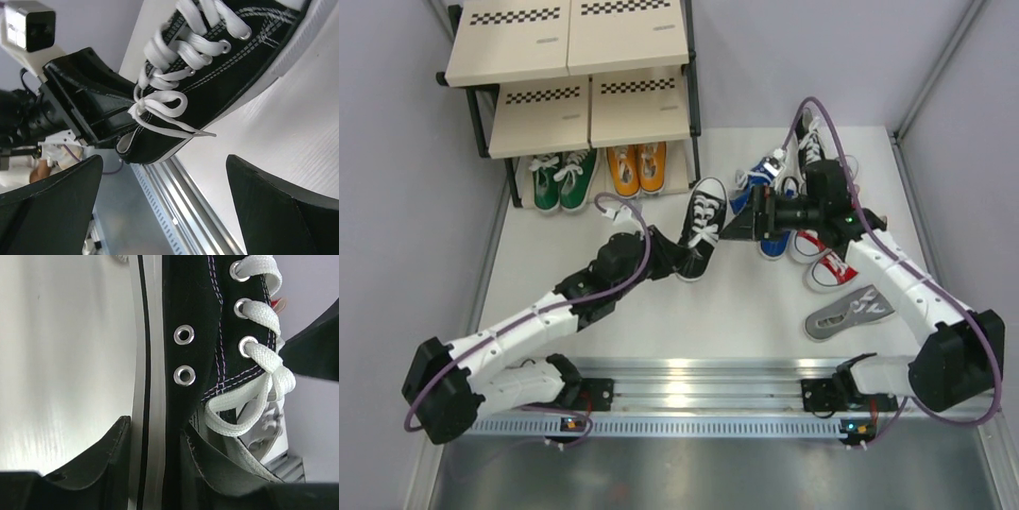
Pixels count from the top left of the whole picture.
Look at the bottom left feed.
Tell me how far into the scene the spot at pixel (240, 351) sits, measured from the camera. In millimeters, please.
About 128 millimeters
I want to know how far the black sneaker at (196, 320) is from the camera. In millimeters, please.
About 120 millimeters
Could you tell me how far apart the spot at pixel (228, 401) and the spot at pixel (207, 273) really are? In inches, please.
About 2.2 inches
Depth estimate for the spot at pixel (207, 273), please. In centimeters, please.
About 12.3 centimeters
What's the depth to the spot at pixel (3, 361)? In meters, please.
About 0.257 meters
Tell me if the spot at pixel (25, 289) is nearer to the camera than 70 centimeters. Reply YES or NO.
YES
